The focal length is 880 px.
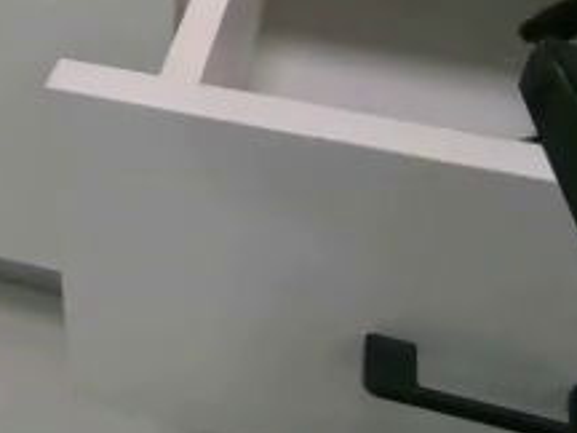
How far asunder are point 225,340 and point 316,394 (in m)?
0.051

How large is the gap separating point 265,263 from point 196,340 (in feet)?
0.218

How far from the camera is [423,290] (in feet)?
1.165

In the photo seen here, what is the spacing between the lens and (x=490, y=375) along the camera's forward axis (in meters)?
0.387

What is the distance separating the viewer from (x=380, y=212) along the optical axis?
12.92 inches

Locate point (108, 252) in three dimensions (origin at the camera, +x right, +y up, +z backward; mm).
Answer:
(-77, -16, -367)

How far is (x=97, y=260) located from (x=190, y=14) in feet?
0.409

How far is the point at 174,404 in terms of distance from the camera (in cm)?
44.3

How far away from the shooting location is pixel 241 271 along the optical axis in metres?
0.363

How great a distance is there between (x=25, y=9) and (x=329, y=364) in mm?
314

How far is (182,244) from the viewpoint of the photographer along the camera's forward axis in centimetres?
35.6

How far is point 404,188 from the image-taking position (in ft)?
1.043

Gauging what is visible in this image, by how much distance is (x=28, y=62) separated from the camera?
22.93 inches

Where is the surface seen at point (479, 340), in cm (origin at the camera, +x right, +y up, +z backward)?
(7.3, -4.8, -37.1)

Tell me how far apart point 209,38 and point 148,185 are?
9.5 centimetres

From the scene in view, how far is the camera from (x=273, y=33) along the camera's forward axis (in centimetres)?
60.7

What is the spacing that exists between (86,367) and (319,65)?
0.880 feet

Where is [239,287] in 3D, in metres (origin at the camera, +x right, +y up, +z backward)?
(-0.022, -0.029, -0.370)
